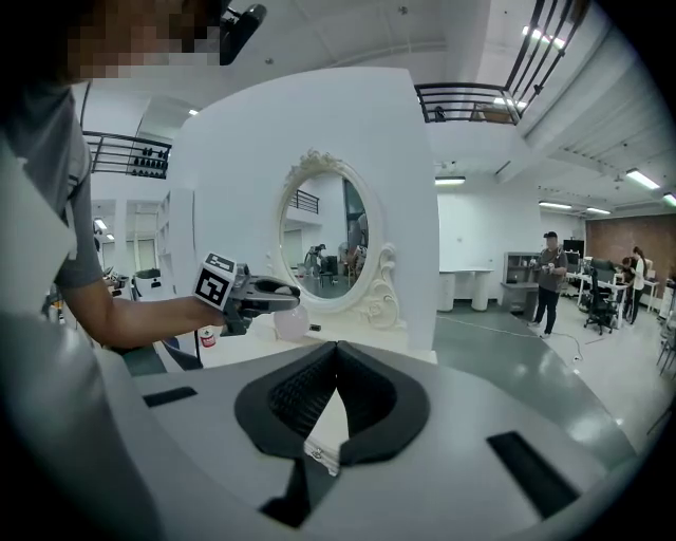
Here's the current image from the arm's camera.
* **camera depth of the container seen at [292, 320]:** 318 mm.
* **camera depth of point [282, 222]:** 727 mm.
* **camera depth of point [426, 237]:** 501 mm.
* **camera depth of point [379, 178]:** 520 mm.
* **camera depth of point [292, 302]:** 307 mm.
